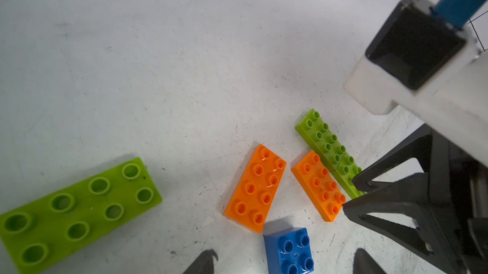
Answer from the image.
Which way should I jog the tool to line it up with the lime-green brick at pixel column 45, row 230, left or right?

left

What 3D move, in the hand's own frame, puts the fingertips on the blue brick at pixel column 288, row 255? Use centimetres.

1.2 centimetres right, then 5.4 centimetres down, then 4.0 centimetres forward

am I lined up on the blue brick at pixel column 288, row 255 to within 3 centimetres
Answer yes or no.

no

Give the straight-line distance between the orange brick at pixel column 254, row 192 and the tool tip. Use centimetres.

7.0 centimetres

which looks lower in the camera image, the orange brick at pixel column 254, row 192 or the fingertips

the fingertips

